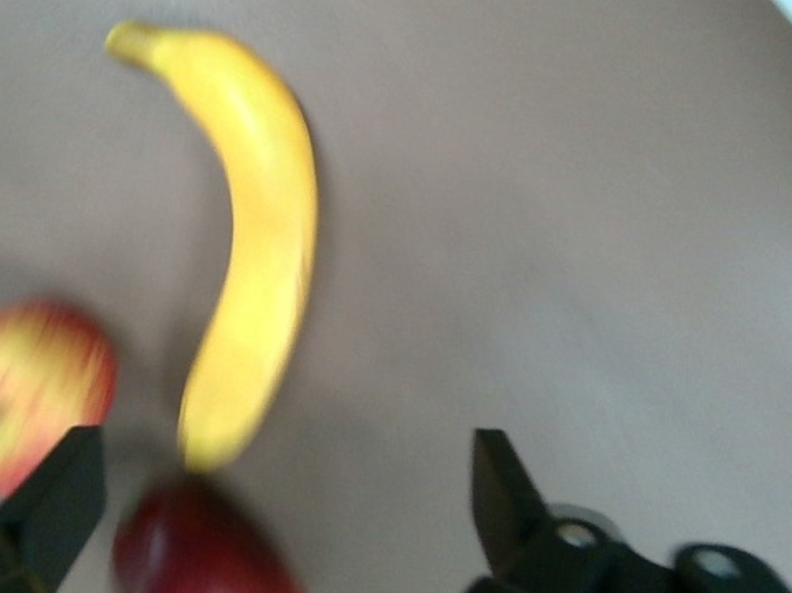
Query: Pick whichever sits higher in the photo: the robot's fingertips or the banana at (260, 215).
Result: In the photo, the banana at (260, 215) appears higher than the robot's fingertips.
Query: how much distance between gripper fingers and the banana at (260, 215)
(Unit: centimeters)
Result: Distance from the claw tips to the banana at (260, 215) is estimated at 11.1 centimeters.
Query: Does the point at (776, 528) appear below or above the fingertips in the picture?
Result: The point at (776, 528) appears below the fingertips in the picture.
